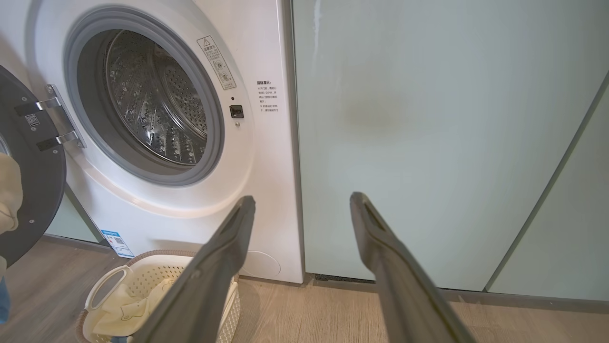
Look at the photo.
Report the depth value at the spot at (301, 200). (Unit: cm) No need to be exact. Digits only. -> 48
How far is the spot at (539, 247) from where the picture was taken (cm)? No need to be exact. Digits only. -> 44
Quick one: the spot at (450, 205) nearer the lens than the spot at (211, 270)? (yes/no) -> no
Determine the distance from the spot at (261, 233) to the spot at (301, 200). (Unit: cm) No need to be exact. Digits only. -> 13
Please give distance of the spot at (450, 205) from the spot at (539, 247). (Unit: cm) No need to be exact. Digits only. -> 22
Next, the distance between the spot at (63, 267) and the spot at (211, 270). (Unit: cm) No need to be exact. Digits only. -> 106
